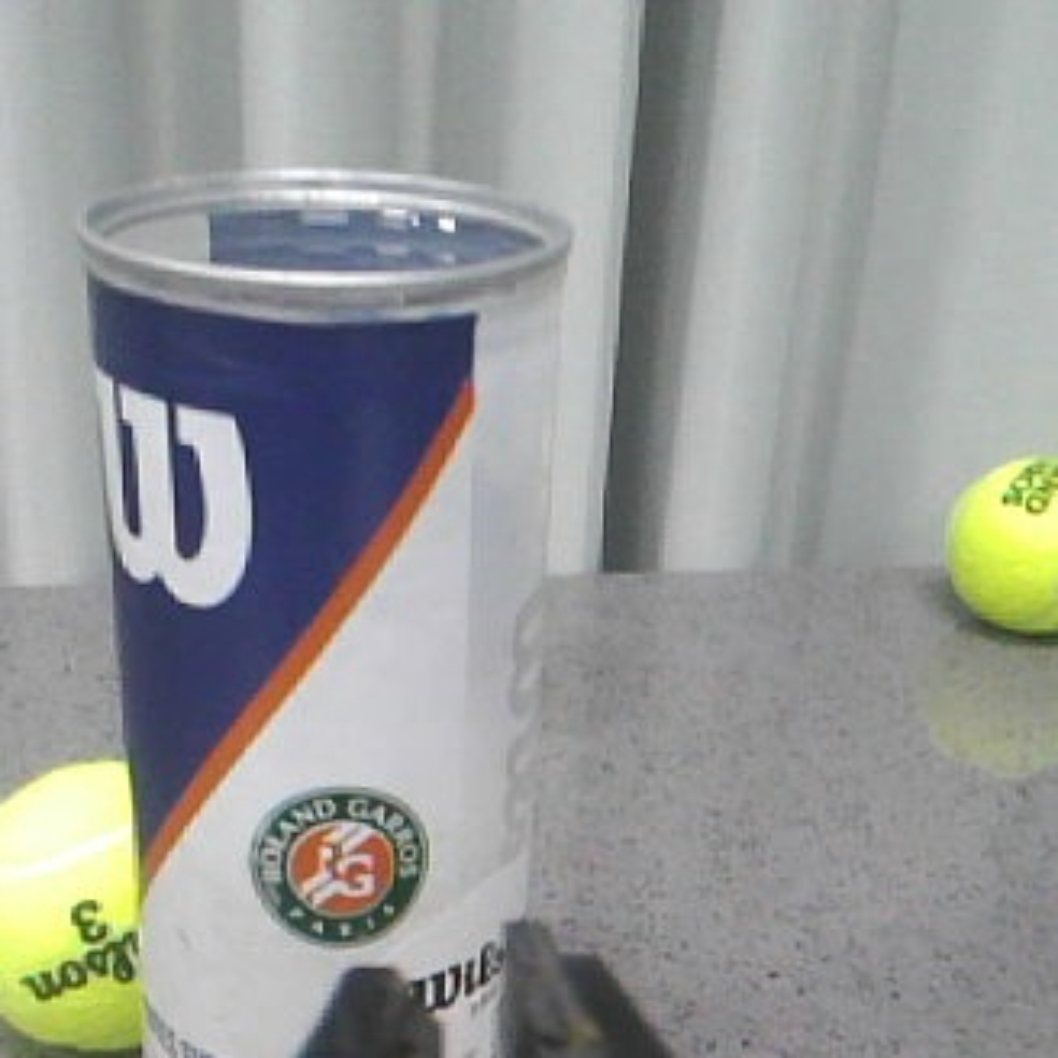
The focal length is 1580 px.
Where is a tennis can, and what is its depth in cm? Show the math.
Position in the image: (320, 695)
Edge pixels: (124, 710), (530, 737)
Apparent size = sqrt((530 - 124)**2 + (737 - 710)**2) = 407 px
Actual size ~ 6.6 cm
Distance = focal length * actual size / apparent size = 1580 * 6.6 / 407 = 25.6 cm
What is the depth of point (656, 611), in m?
0.632
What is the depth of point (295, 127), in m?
0.565
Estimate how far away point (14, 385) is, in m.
0.592
